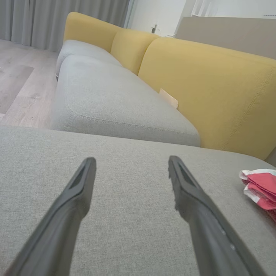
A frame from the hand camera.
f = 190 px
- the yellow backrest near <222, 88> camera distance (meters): 0.775
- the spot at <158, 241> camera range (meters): 0.210
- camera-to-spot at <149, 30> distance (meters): 2.308
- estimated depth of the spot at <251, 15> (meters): 1.370
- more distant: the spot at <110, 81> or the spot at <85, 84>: spot at <110, 81>
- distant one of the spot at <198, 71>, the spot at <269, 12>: spot at <269, 12>
